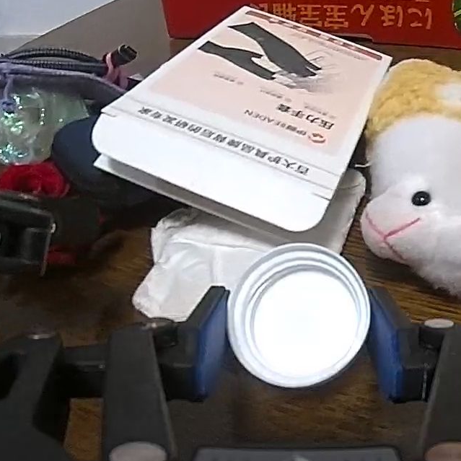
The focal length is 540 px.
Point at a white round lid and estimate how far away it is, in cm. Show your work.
Pixel: (298, 312)
Edges: (256, 377), (341, 256)
Apparent size = √((341 − 256)² + (377 − 256)²) = 148 px
Physical size ≈ 3.8 cm
Distance = focal length × physical size / apparent size = 540 × 3.8 / 148 = 13.9 cm
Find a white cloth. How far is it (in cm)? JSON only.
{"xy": [198, 249], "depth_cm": 20.8}
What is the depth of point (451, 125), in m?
0.202
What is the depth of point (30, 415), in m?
0.062
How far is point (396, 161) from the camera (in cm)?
19.7
